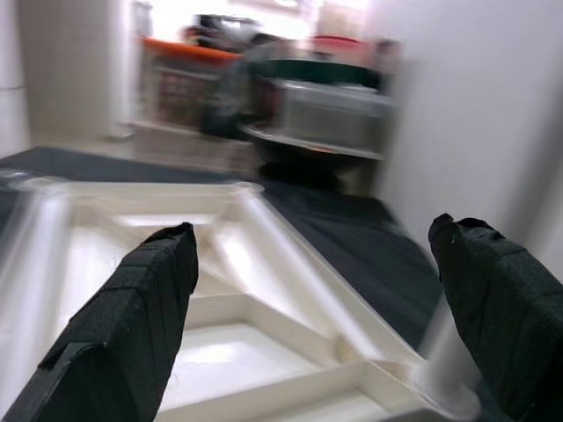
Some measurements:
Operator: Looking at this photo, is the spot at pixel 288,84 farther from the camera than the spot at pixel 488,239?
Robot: yes
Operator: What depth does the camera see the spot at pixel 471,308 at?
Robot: 8.5 cm
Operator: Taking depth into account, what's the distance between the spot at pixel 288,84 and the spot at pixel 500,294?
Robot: 88.2 cm
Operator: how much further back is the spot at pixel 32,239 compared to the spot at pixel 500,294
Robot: 33.3 cm
